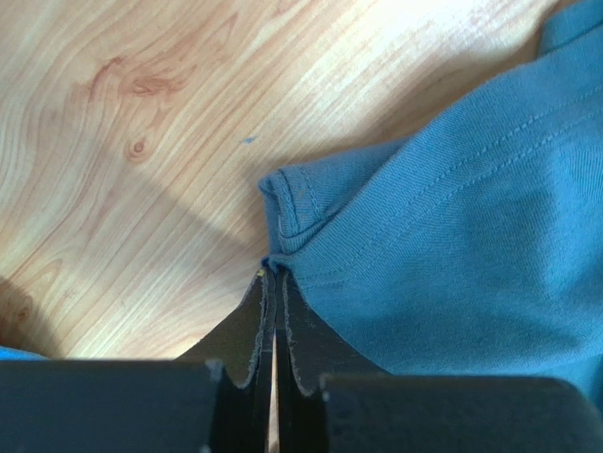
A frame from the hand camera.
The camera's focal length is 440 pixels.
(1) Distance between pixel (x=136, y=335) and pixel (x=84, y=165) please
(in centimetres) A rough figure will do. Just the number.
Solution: 7
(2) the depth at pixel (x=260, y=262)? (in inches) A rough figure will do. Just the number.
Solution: 6
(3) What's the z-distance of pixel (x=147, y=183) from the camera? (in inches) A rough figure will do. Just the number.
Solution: 5
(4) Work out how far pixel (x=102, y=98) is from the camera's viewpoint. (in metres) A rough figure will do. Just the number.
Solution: 0.12
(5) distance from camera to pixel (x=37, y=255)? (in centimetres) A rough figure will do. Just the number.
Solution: 14
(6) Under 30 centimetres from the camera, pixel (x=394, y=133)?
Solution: yes
